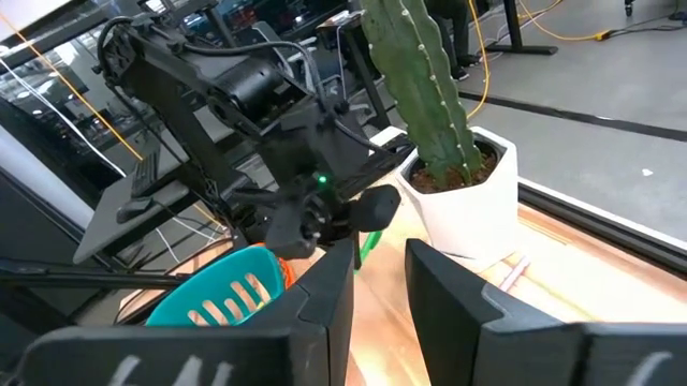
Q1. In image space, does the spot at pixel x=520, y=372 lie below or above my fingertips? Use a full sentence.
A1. The spot at pixel x=520, y=372 appears below the fingertips in the image.

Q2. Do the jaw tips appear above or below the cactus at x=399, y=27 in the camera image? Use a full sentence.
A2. The jaw tips appear below the cactus at x=399, y=27 in the camera image.

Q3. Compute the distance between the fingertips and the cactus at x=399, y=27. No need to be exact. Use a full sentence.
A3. Measured from the fingertips, the cactus is 10 inches away.

